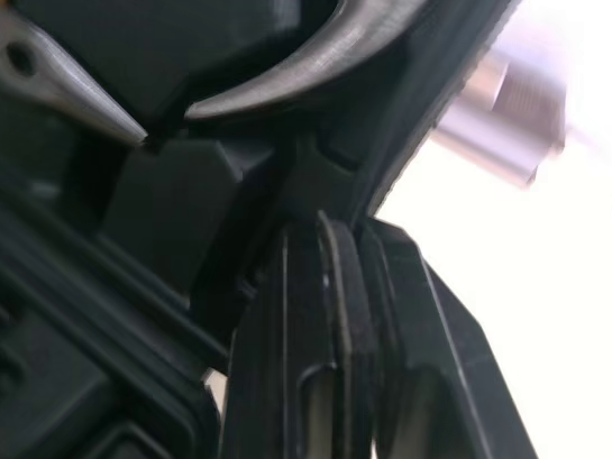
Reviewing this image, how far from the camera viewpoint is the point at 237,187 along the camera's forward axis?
0.329ft

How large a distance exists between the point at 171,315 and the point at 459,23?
0.311 ft

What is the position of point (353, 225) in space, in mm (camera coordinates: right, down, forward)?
(10, -1, 95)

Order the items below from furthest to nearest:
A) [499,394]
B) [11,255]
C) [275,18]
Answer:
1. [11,255]
2. [275,18]
3. [499,394]

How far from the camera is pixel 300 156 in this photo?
0.106 metres

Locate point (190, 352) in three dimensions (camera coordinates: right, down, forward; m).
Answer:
(-0.031, 0.033, 0.116)

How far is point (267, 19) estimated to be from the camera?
87 mm

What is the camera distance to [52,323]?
4.44 inches

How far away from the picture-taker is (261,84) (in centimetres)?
8.9

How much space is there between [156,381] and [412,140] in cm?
8.6

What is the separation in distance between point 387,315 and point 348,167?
0.145ft

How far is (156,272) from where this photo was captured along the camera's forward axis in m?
0.115

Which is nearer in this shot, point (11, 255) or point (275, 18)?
point (275, 18)

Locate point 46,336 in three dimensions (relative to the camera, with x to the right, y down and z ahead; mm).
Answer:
(-68, 28, 112)

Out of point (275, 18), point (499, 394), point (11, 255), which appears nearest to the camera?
point (499, 394)

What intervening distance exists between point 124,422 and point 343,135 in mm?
90

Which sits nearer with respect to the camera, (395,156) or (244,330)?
(244,330)

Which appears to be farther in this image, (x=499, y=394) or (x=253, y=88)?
(x=253, y=88)

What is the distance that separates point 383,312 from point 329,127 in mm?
51

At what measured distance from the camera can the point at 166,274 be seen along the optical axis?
0.114 metres

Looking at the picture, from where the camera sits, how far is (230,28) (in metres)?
0.089

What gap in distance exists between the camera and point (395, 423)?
0.062 metres

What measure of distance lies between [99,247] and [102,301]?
1.4 centimetres
